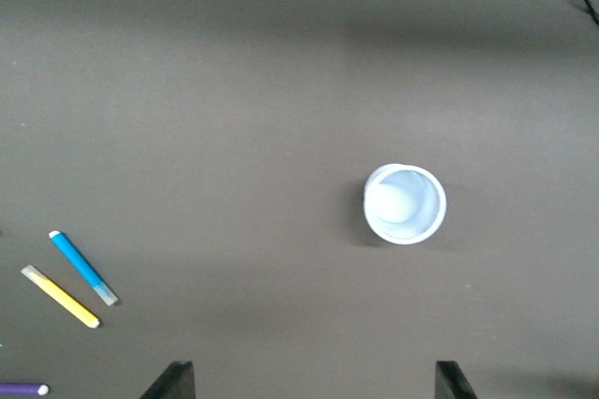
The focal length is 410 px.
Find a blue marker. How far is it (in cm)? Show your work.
Pixel: (60, 239)
Edges: (52, 230), (113, 303)
Size in the image = sqrt((113 - 52)**2 + (303 - 230)**2) = 95 px
True size ~ 13.6 cm
Distance = focal length * true size / size in the image = 410 * 13.6 / 95 = 58.7 cm
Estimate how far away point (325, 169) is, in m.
0.566
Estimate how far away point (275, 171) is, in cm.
57.0
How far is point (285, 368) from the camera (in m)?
0.620
